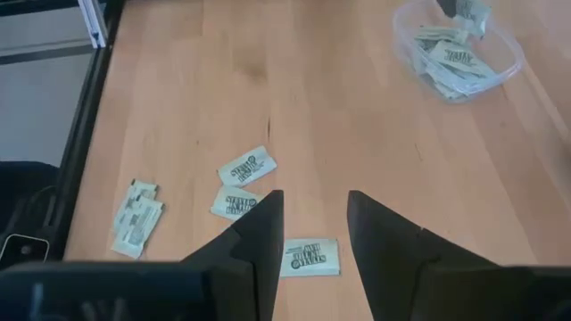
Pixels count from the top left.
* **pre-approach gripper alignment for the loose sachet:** right by 2 centimetres, then down by 14 centimetres
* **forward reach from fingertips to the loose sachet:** 14 centimetres
